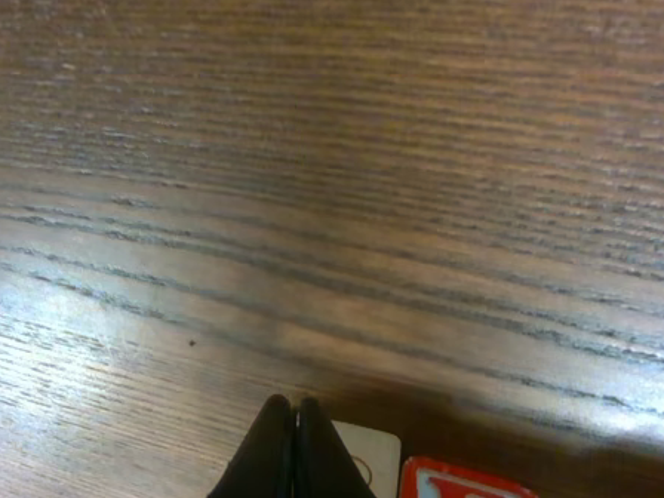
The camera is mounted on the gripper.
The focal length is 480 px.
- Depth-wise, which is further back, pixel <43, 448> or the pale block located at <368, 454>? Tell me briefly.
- Pixel <43, 448> is further away.
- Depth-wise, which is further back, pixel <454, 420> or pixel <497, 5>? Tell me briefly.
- Pixel <454, 420> is further away.
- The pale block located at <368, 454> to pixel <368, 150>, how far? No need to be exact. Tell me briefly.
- roughly 7 cm
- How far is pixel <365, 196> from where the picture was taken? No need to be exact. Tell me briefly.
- 10 cm, roughly.
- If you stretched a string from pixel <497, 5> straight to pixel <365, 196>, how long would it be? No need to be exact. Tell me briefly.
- Straight line: 4 cm.
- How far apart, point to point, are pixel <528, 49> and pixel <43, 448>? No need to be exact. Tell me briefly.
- Around 17 cm.
